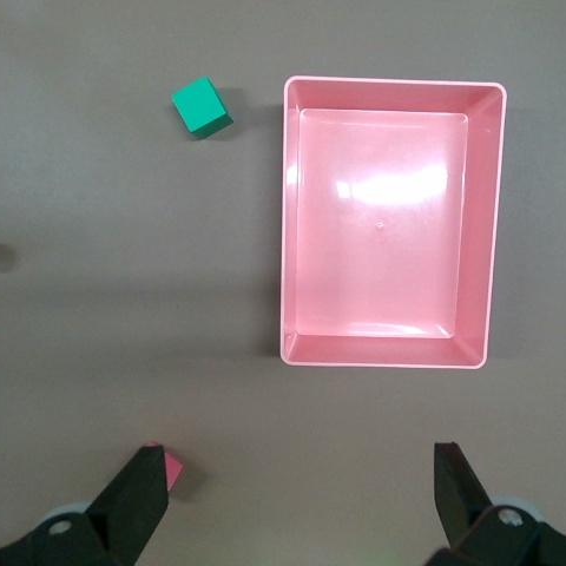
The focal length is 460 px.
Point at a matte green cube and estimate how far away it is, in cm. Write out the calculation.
Location: (201, 106)
Opposite edges: (188, 85), (214, 132)
Apparent size = sqrt((214 - 188)^2 + (132 - 85)^2) = 54 px
Actual size ≈ 6.1 cm
Distance from the camera = focal length * actual size / apparent size = 460 * 6.1 / 54 = 52.0 cm
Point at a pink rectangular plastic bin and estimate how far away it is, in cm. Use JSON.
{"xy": [392, 162], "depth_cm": 59.6}
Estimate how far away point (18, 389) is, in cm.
63.8
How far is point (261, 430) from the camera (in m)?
0.650
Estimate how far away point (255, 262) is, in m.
0.614
